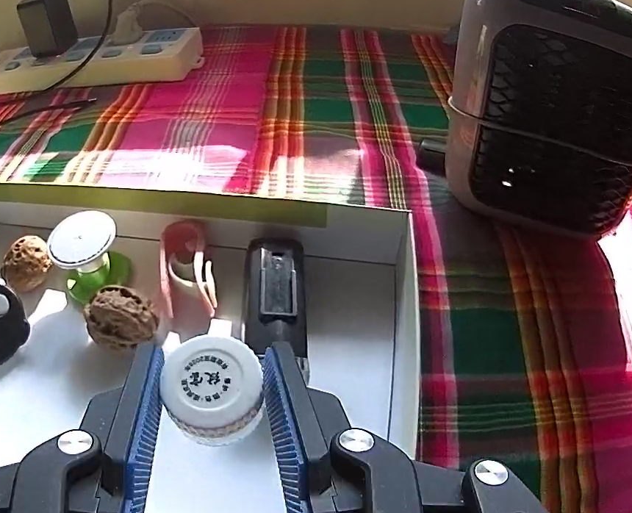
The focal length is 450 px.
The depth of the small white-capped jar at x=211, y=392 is 11 cm.
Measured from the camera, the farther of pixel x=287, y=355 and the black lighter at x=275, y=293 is the black lighter at x=275, y=293.
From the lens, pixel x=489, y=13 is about 17 cm away.
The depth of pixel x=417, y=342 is 15 cm.
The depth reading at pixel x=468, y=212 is 25 cm.
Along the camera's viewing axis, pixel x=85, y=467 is 7 cm out.
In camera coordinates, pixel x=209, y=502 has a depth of 14 cm.
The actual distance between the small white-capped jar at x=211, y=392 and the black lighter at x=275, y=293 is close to 8 cm.
